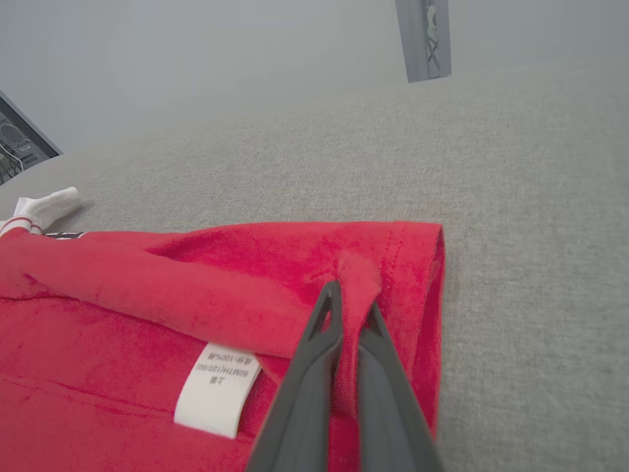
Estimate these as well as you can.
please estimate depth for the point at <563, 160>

About 0.144 m.

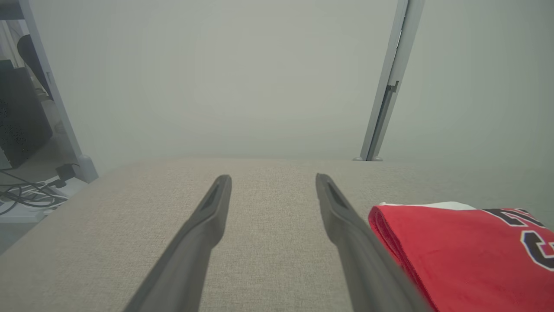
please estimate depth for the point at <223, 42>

About 0.575 m.

